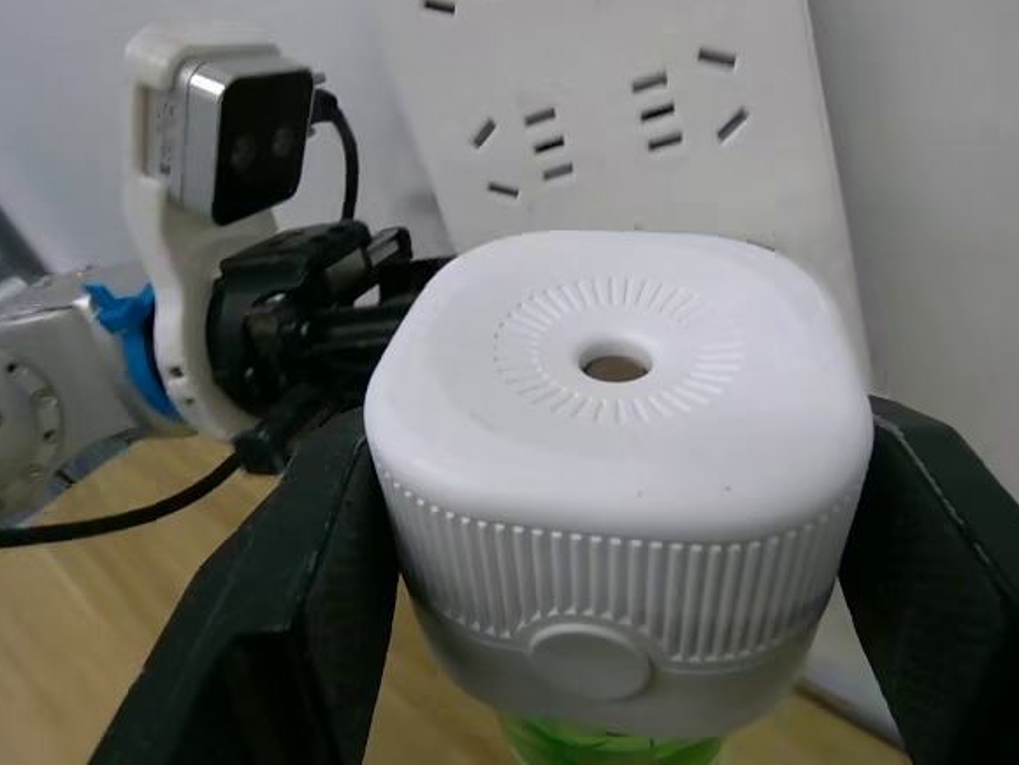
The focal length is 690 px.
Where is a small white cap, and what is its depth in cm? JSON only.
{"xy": [622, 549], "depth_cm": 6.4}
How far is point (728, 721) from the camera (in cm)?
7.8
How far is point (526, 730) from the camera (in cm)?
9.0
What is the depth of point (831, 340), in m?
0.083
